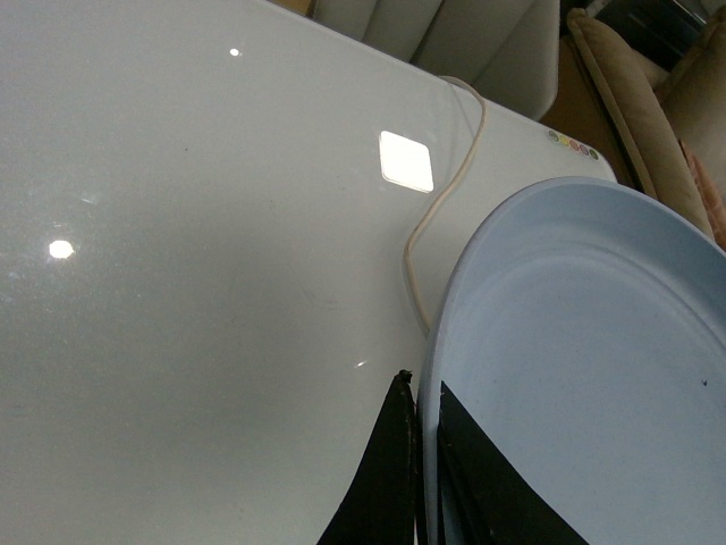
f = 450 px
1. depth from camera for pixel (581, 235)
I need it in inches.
Roughly 6.4 in
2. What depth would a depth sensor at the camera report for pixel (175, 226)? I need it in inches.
Roughly 14.5 in
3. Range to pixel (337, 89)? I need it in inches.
Roughly 21.7 in
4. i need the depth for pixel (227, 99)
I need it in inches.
Roughly 18.1 in
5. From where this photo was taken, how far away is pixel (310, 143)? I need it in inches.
Roughly 19.2 in
